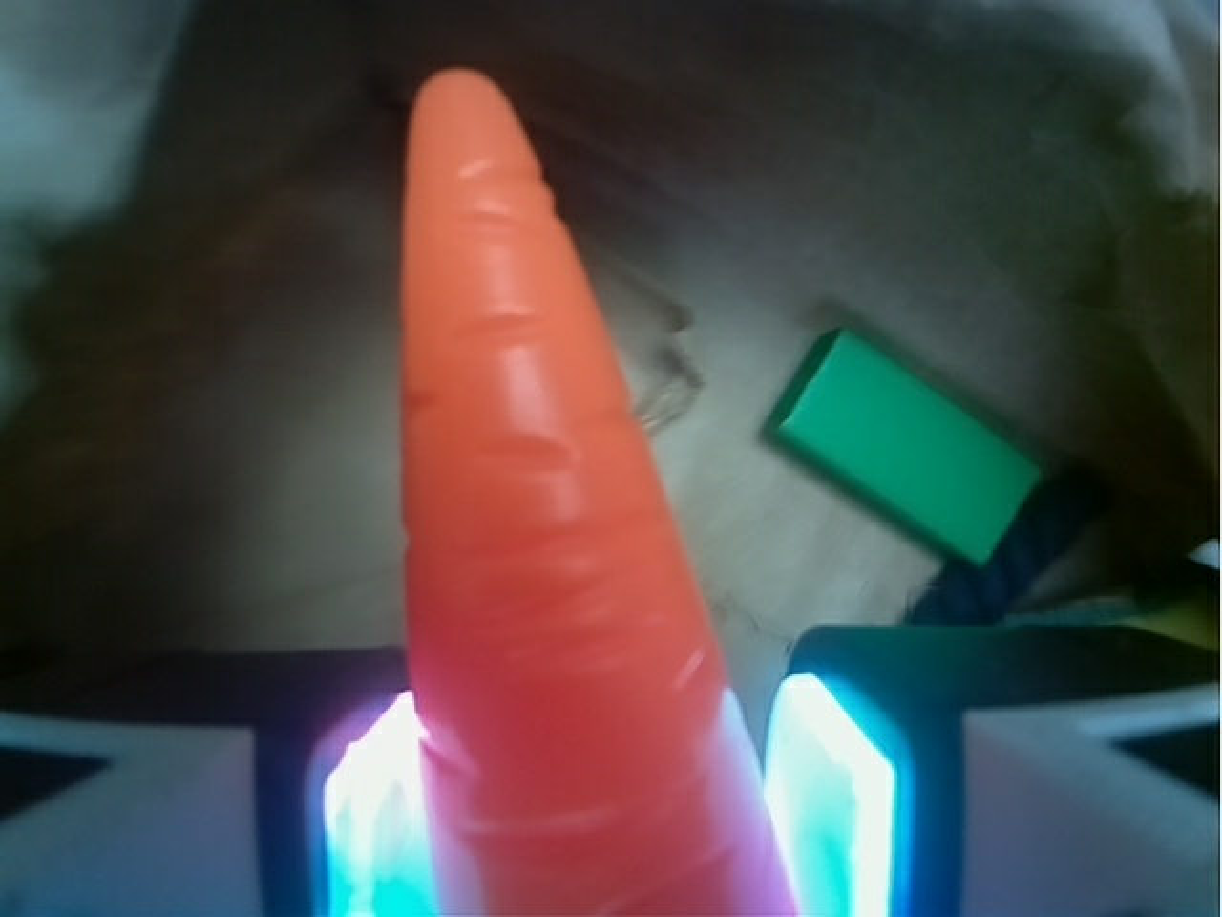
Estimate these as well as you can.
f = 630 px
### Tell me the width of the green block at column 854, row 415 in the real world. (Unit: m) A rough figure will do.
0.03 m

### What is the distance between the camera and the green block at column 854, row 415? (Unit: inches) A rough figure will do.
6 in

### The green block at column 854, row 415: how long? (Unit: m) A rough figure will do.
0.06 m

